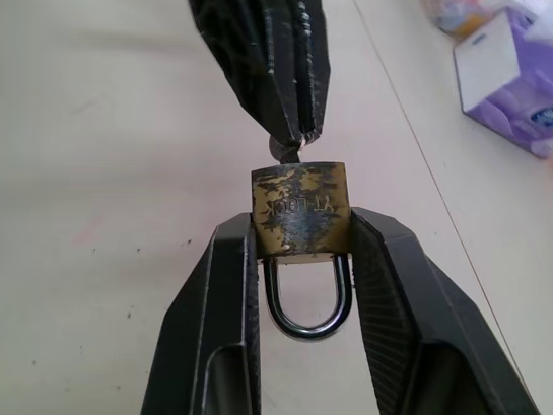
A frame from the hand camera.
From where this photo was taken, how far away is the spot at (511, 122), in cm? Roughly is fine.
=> 36 cm.
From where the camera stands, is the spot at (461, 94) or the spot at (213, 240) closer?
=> The spot at (213, 240).
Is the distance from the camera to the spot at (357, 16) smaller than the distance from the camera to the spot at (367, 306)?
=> No.
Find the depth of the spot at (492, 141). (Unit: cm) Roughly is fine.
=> 36 cm.
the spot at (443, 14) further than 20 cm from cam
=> Yes.
